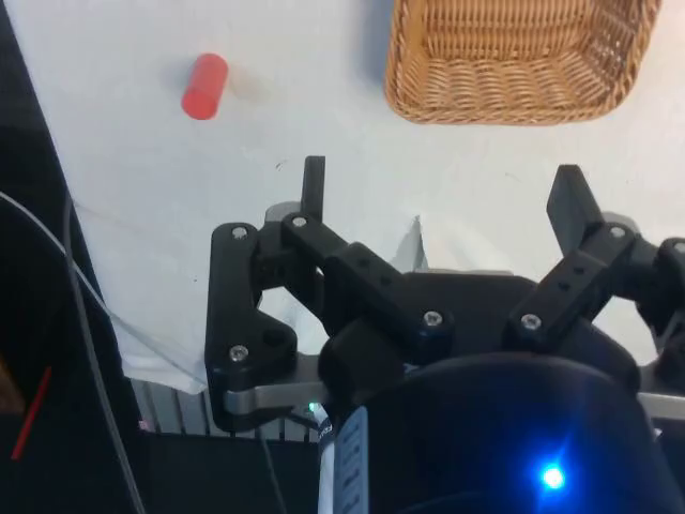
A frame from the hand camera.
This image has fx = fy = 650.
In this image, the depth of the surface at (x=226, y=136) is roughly 63.4 cm.
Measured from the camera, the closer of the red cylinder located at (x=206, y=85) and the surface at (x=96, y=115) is the red cylinder located at (x=206, y=85).
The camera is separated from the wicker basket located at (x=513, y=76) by 54.6 cm.
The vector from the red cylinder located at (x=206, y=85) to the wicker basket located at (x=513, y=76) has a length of 25.5 cm.
